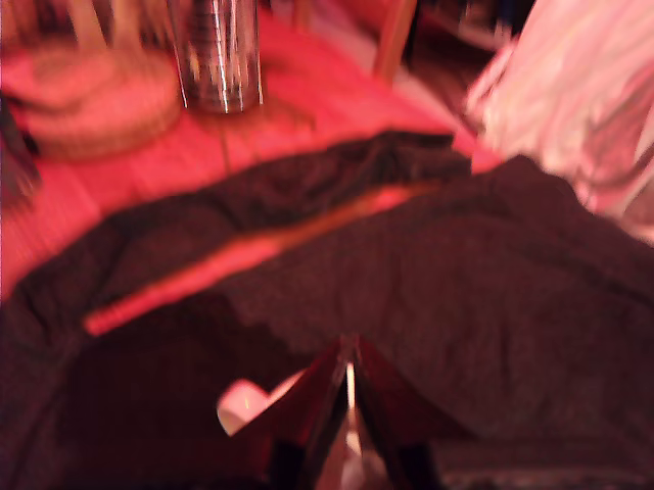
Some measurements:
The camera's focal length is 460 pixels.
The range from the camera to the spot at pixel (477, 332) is 32.2 cm.
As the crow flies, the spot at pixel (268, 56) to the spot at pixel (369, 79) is 13.8 cm.
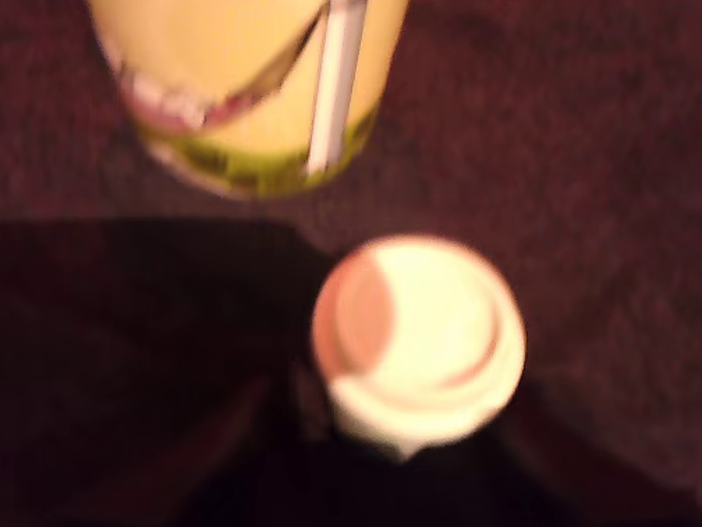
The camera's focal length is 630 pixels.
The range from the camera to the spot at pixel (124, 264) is 15.1 cm.
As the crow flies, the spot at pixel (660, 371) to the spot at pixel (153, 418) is 11.5 cm.
